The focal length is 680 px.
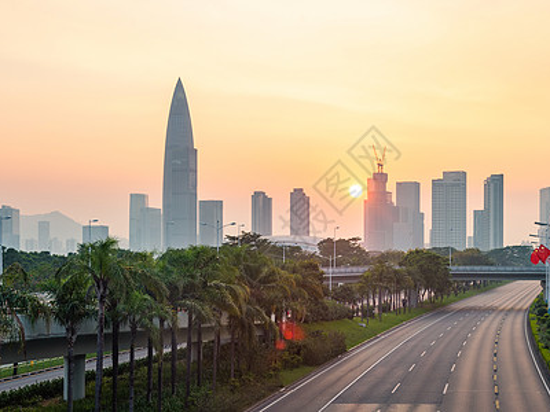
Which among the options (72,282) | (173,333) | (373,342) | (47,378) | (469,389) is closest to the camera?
(72,282)

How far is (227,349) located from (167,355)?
4.96 meters

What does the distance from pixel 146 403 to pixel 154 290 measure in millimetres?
7467

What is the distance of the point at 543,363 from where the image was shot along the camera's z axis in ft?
177

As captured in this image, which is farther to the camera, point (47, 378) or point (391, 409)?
point (47, 378)

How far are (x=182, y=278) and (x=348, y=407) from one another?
12.2 metres

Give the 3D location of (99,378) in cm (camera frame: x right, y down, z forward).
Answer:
(-775, 766, 3094)

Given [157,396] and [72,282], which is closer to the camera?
[72,282]

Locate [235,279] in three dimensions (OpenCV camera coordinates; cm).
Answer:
(-246, 468, 4374)

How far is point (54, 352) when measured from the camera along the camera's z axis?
35203 millimetres

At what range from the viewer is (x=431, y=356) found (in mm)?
60905

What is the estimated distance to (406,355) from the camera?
62509 mm

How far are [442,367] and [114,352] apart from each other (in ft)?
102

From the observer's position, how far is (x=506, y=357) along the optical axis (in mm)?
58821

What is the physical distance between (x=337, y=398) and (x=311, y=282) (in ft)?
78.3

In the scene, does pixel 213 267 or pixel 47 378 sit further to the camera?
pixel 47 378

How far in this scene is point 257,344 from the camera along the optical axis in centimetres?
5054

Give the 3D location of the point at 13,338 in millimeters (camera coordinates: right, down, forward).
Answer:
(-10454, 5316, 28162)

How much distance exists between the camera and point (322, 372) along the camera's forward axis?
5356cm

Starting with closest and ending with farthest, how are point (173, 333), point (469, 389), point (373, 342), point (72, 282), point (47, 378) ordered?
point (72, 282) → point (173, 333) → point (469, 389) → point (47, 378) → point (373, 342)

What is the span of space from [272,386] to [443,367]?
613 inches

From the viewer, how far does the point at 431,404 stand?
39225 millimetres

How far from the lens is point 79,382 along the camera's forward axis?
3972cm
